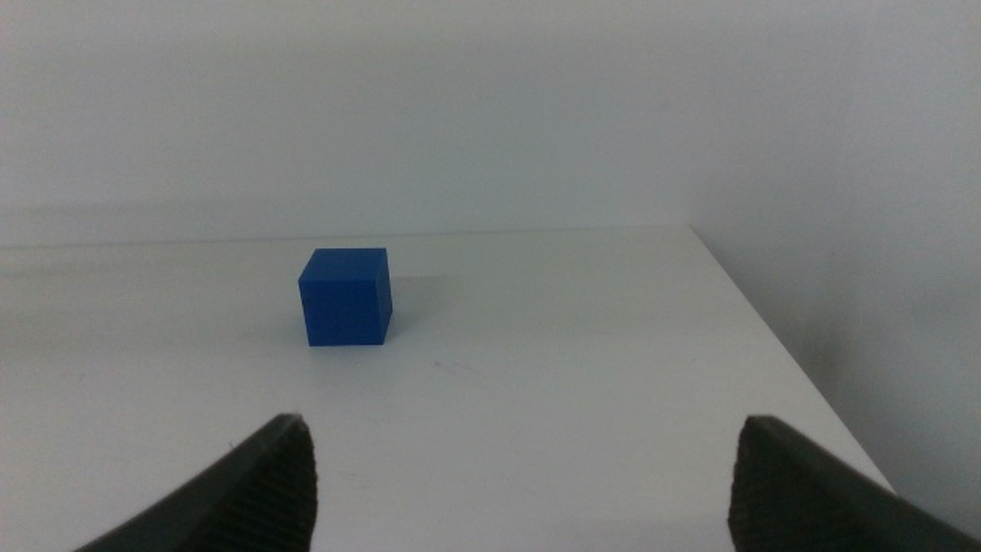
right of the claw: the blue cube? No
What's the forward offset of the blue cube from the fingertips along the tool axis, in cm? 32.3 centimetres
